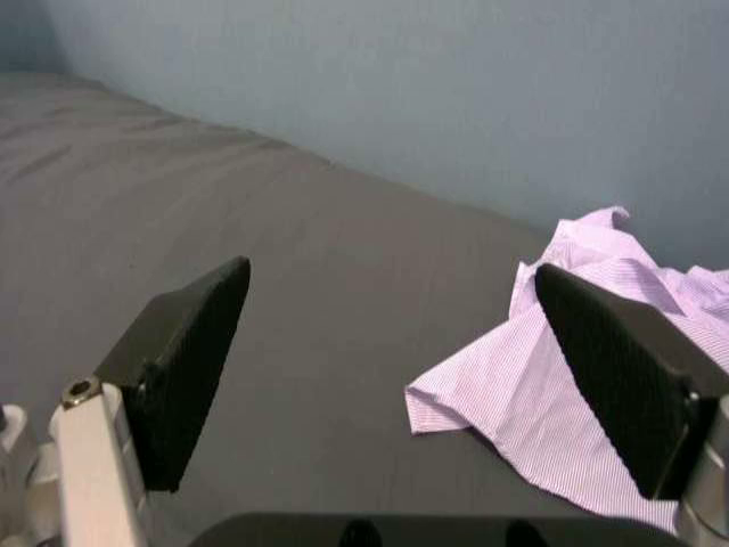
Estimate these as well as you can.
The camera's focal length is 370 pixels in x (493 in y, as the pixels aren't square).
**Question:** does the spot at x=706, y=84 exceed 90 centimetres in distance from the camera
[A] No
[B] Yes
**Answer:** A

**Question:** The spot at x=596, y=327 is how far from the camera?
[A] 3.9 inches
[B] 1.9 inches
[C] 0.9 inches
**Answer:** A

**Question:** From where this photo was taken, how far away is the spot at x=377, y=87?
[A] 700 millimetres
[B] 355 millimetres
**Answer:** A

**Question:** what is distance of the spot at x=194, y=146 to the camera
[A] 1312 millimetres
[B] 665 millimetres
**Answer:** B

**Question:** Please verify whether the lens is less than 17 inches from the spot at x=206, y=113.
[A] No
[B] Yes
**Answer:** A

